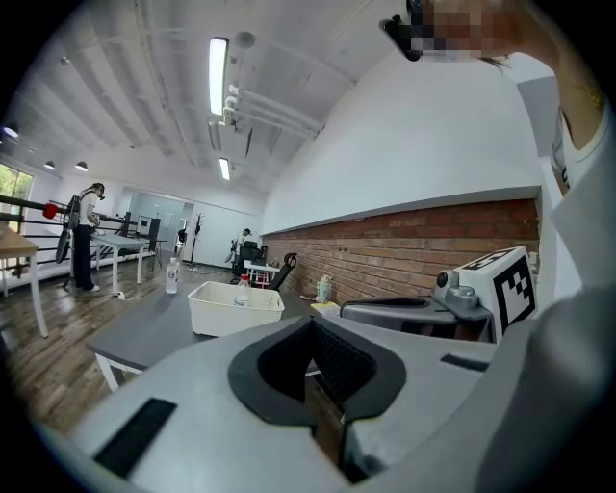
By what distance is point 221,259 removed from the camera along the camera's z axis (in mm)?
4612

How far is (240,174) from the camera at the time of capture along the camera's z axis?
4222mm

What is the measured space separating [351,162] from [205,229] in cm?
510.9

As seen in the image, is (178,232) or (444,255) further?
(178,232)

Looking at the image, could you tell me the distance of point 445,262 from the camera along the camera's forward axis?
0.496m

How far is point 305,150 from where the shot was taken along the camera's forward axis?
7.039 feet

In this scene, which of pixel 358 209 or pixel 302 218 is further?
pixel 302 218

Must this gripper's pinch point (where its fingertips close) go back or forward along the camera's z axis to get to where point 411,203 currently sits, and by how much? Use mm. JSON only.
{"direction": "forward", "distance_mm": 471}

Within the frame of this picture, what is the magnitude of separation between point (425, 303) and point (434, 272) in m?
0.598

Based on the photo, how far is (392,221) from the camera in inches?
30.98

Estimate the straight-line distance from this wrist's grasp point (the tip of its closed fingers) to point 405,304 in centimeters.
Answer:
11.1

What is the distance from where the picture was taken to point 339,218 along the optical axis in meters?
1.094

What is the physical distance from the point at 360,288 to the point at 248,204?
5121 mm

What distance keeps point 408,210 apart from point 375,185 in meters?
0.235

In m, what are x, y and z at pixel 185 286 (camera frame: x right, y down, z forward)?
(-0.834, 0.283, 0.786)

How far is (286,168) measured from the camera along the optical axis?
315.7cm

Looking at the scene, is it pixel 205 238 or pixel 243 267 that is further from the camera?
pixel 205 238

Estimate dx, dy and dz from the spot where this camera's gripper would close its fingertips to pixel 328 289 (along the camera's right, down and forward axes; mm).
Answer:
(142, 294, 982)

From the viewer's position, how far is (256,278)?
2239 millimetres

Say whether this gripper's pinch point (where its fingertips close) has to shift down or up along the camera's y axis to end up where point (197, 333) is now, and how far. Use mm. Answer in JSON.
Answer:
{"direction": "down", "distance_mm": 283}

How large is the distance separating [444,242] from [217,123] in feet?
9.916

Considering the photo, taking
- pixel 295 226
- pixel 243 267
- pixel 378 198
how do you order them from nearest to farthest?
pixel 378 198
pixel 295 226
pixel 243 267

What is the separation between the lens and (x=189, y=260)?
13.440ft

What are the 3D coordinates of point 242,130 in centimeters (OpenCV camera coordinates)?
(-109.3, -185.7, 188.8)

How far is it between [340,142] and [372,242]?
1.031 m

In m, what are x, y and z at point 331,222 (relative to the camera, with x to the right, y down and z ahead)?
(0.199, -0.193, 1.286)

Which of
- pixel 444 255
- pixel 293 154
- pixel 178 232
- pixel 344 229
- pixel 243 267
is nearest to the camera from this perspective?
pixel 444 255
